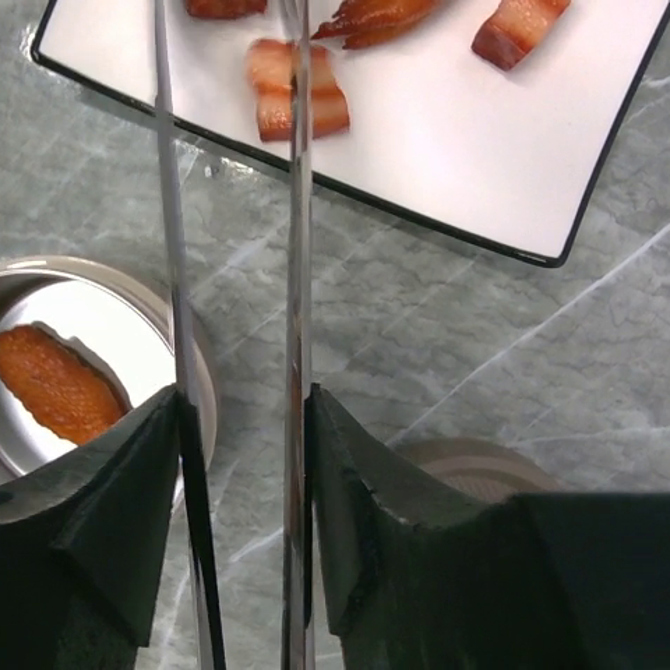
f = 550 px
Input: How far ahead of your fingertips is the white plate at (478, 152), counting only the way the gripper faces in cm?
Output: Still 10.6 centimeters.
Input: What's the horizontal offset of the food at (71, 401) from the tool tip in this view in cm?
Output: 7.2 centimeters left, roughly.
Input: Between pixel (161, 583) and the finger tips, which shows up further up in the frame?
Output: In the frame, the finger tips appear further up.
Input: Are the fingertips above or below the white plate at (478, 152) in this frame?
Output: In the frame, the fingertips are below the white plate at (478, 152).
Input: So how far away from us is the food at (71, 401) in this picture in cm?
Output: It's 22.1 centimeters away.
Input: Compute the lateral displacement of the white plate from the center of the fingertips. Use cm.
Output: Roughly 8.7 centimeters right.
